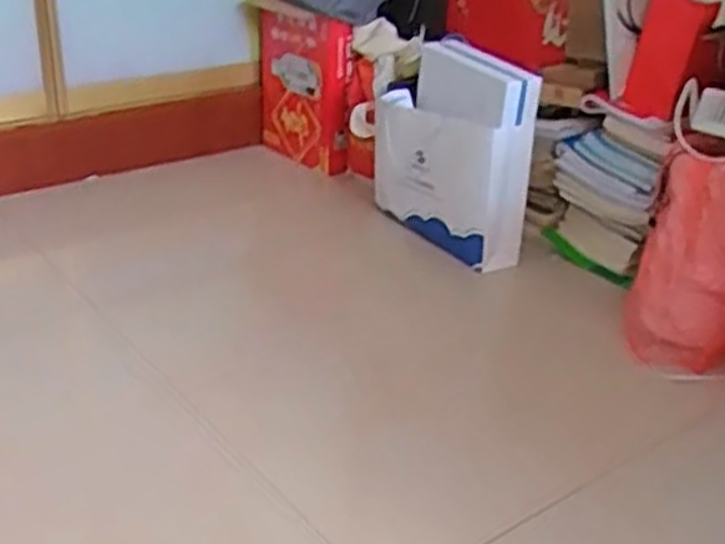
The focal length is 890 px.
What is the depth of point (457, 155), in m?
1.52
